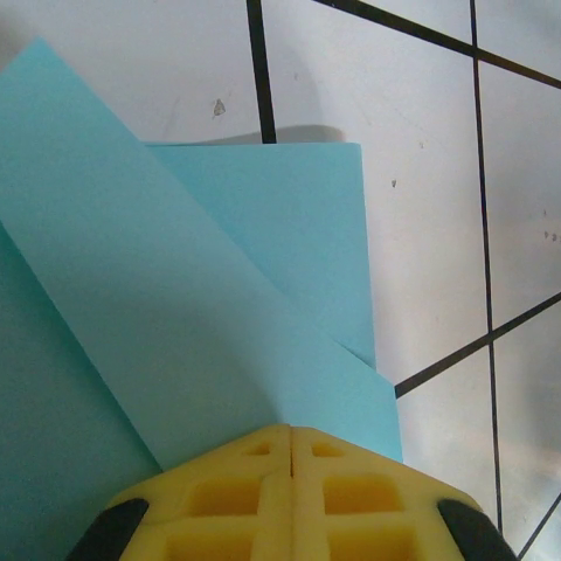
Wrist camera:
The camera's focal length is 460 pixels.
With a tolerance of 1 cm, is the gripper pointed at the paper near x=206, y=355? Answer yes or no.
no

